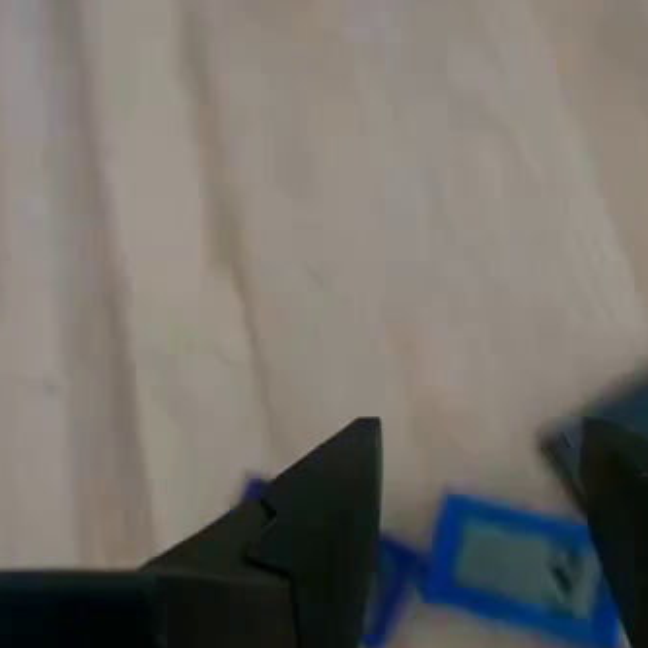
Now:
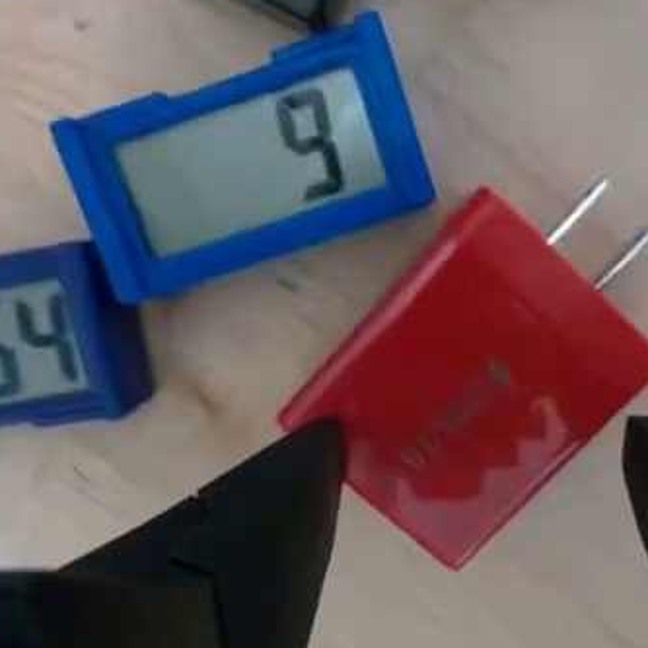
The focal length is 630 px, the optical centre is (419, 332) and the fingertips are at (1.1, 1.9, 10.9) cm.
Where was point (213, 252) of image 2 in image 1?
[481, 594]
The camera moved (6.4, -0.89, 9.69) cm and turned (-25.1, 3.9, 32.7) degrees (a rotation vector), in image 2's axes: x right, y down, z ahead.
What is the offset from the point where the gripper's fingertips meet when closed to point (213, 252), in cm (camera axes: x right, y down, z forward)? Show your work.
Match in image 1: (481, 594)
Lens distortion: small
Without the rotation = (481, 594) rotated by (25.1, -3.9, -32.7) degrees = (485, 260)
Disparity in x = 485 - 213 = 272 px
Pixels from centre = 485 - 419 = 66 px
Depth = (focal length * move right - pixels from centre * move ahead) / disparity = (630 * 6.4 - 66 * 9.69) / 272 = (4032 - 639.54) / 272 = 3392.46 / 272 = 12.5 cm
Right of the camera = (x - centre x) * depth / focal length = (213 - 419) * 12.5 / 630 = -4.1 cm
Down from the camera = (y - centre y) * depth / focal length = (252 - 332) * 12.5 / 630 = -1.6 cm
From the fingertips = (right, down, depth) - fingertips = (-4.1, -1.6, 12.5) - (1.1, 1.9, 10.9) = (-5.2, -3.5, 1.6) cm
Is that point where the fingertips would close? no
